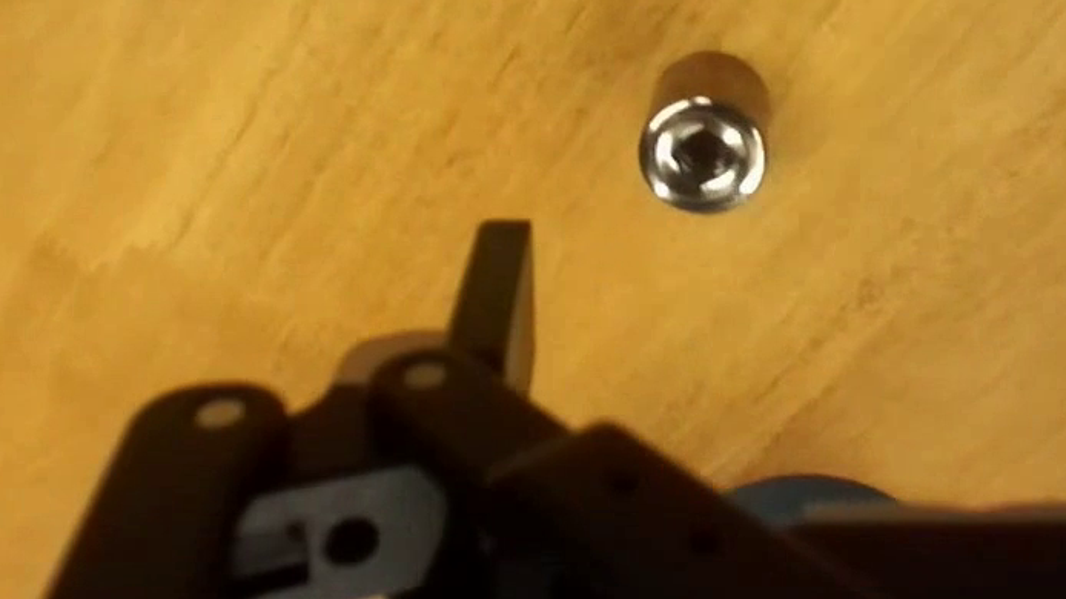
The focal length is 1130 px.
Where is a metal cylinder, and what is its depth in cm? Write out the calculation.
Position in the image: (704, 149)
Endpoints: (644, 130), (764, 133)
Size in pixels = sqrt((764 - 644)^2 + (133 - 130)^2) = 120 px
True size ≈ 2.4 cm
Depth = focal length * true size / size in pixels = 1130 * 2.4 / 120 = 22.6 cm
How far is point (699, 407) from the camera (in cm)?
29.0
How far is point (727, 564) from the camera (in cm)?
8.1
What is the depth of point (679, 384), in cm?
28.8
